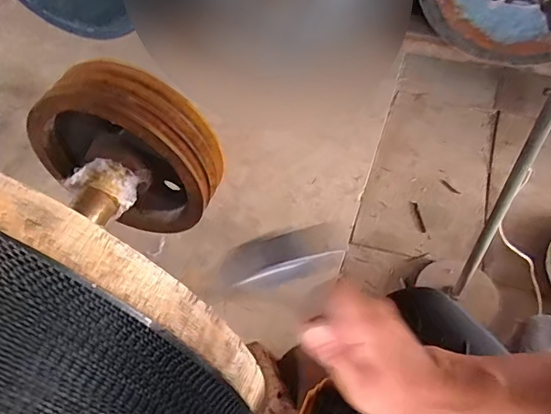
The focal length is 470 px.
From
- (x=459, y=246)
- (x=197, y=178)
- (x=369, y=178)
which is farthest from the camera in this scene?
(x=369, y=178)

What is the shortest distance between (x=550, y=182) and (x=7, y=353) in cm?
129.2

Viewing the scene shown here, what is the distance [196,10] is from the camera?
1597 mm

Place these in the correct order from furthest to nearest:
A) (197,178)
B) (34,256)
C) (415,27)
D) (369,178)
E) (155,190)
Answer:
(415,27)
(369,178)
(155,190)
(197,178)
(34,256)

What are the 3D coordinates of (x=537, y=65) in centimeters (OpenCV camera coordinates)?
(74.5, -40.2, 134.4)

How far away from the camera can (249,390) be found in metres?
0.470

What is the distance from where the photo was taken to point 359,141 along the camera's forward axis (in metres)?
1.385

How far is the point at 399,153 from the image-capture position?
132.0 centimetres

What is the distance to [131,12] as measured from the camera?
152.3 centimetres

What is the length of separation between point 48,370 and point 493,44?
1383mm

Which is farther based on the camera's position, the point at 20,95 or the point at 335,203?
the point at 20,95

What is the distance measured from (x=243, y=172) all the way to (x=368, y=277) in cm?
43.2

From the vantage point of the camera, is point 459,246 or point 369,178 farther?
point 369,178

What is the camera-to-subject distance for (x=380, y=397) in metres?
0.358

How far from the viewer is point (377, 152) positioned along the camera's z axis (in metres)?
1.335

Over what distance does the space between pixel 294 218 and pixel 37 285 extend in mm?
909

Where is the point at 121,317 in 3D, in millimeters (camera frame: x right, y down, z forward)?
(-112, 81, 344)

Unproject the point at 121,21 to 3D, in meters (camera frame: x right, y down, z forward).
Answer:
(-0.490, -0.592, 1.507)

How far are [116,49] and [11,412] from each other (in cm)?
155.8

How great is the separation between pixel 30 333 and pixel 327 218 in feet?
3.085

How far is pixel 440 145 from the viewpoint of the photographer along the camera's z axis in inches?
51.66

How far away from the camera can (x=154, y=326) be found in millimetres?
361
